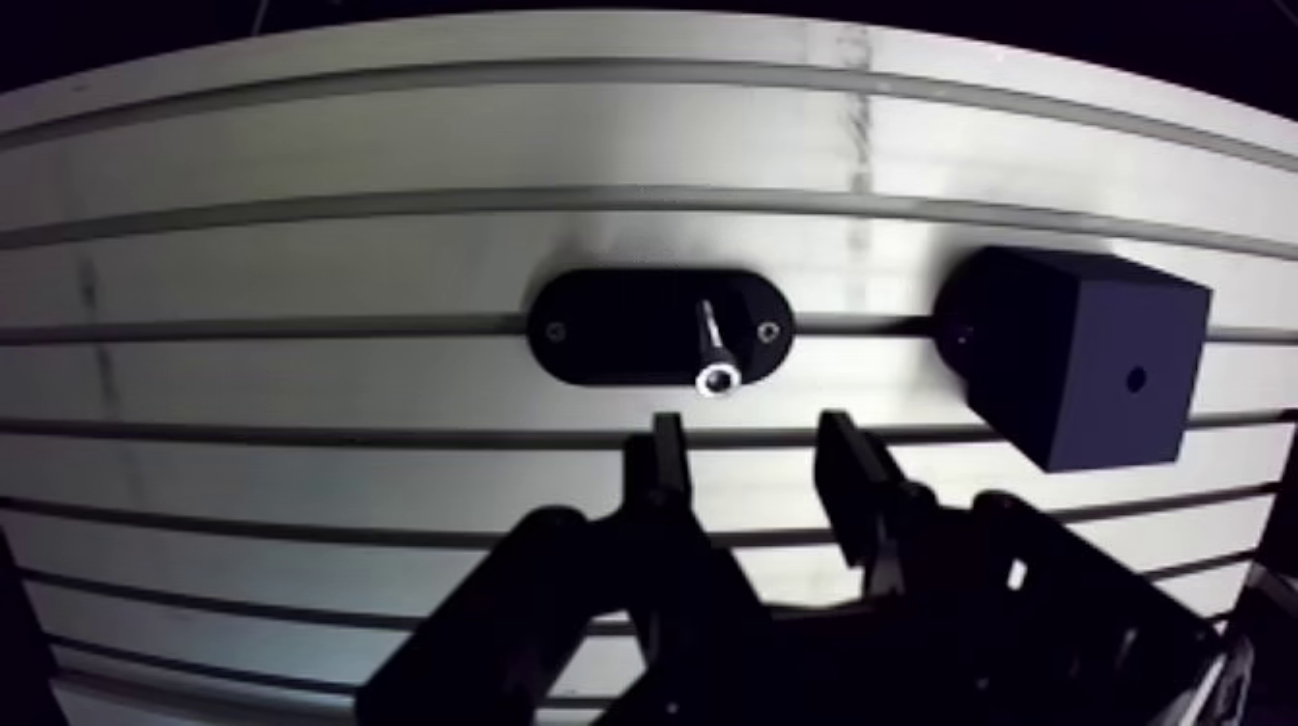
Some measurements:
Measured along its longest side, the black oval holder is about 4.1 inches.
From the image, the width of the black oval holder is estimated at 1.7 inches.
Of the two, the slotted metal table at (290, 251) and the dark blue block, the farther is the slotted metal table.
